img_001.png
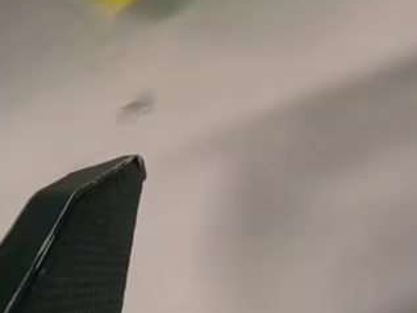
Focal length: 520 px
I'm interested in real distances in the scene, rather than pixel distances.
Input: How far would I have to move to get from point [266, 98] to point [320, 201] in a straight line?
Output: Looks like 3.7 cm.
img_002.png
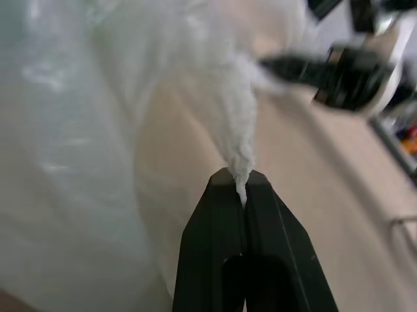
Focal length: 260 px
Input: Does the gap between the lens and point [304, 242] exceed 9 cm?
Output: No.
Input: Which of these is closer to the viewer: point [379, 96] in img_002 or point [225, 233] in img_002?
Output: The closer one is point [225, 233] in img_002.
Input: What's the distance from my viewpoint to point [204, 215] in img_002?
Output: It's 6.6 cm away.
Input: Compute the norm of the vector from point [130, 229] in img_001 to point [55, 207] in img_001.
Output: Estimated: 2.5 cm.
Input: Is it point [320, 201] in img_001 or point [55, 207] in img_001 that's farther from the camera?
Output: Point [320, 201] in img_001 is further away.
